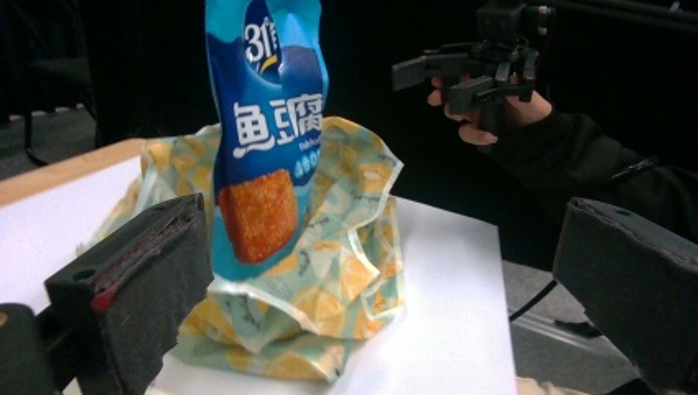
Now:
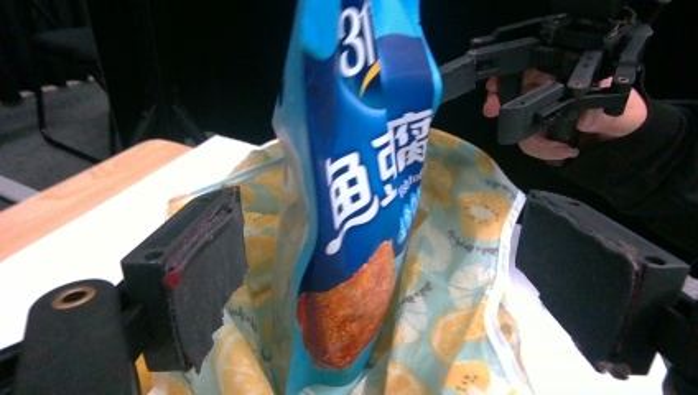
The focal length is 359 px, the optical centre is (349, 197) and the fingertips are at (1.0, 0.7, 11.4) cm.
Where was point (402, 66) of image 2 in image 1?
[299, 65]
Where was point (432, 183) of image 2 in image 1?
[345, 162]
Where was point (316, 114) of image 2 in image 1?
[224, 72]
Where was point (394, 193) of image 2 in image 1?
[289, 139]
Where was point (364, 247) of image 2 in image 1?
[264, 165]
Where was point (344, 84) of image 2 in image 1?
[248, 64]
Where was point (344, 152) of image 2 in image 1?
[249, 102]
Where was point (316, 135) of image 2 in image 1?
[225, 86]
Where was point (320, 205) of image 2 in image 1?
[226, 124]
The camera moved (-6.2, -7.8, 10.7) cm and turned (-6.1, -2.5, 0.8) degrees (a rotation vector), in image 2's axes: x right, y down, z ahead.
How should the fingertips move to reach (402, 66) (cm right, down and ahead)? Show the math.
Same point in image 1: (299, 65)
Lens distortion: small
Without the rotation = (299, 65) rotated by (6.1, 2.5, -0.8) degrees = (311, 21)
Disparity in x = 311 - 402 = -91 px
Pixels from centre = 311 - 349 = -38 px
Depth = (focal length * move right - pixels from centre * move ahead) / disparity = (359 * (-6.2) - (-38) * 10.7) / (-91) = (-2225.8 - (-406.6)) / (-91) = -1819.2 / (-91) = 20.0 cm
Right of the camera = (x - centre x) * depth / focal length = (402 - 349) * 20.0 / 359 = 3.0 cm
Down from the camera = (y - centre y) * depth / focal length = (66 - 197) * 20.0 / 359 = -7.3 cm
Offset = (right, down, depth) - fingertips = (3.0, -7.3, 20.0) - (1.0, 0.7, 11.4) = (2.0, -8.0, 8.6) cm
Is that point where the fingertips would close? no
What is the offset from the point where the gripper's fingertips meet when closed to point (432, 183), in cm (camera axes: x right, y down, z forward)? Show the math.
Same point in image 1: (345, 162)
Lens distortion: small
Without the rotation = (345, 162) rotated by (6.1, 2.5, -0.8) degrees = (360, 123)
Disparity in x = 360 - 432 = -72 px
Pixels from centre = 360 - 349 = 11 px
Depth = (focal length * move right - pixels from centre * move ahead) / disparity = (359 * (-6.2) - 11 * 10.7) / (-72) = (-2225.8 - 117.7) / (-72) = -2343.5 / (-72) = 32.5 cm
Right of the camera = (x - centre x) * depth / focal length = (432 - 349) * 32.5 / 359 = 7.5 cm
Down from the camera = (y - centre y) * depth / focal length = (183 - 197) * 32.5 / 359 = -1.3 cm
Offset = (right, down, depth) - fingertips = (7.5, -1.3, 32.5) - (1.0, 0.7, 11.4) = (6.5, -2.0, 21.1) cm
Is that point where the fingertips would close? no
